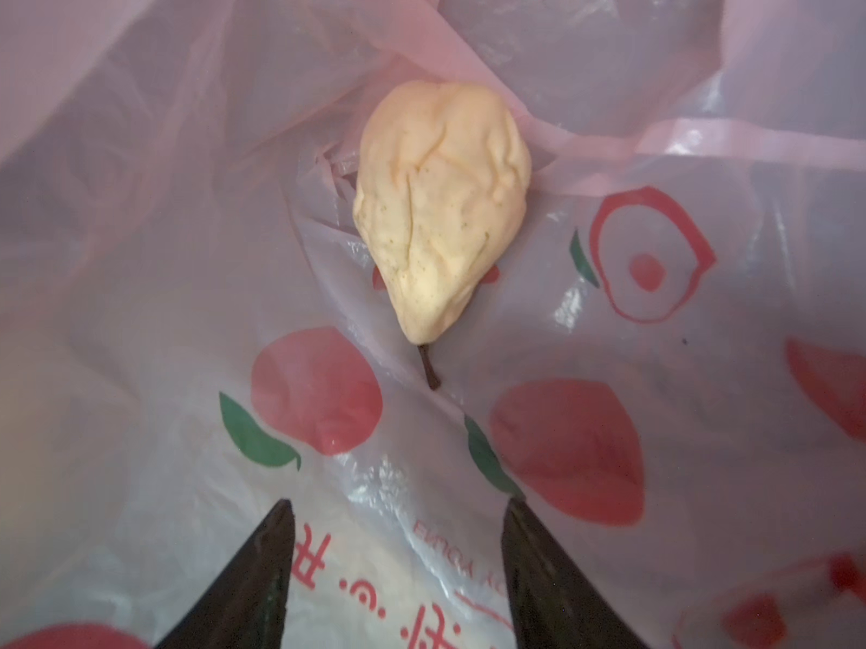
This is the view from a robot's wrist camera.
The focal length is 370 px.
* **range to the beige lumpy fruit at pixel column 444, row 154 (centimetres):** 11.9
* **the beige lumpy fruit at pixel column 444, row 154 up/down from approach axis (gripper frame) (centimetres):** up by 7.8
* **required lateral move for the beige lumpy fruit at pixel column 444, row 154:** right
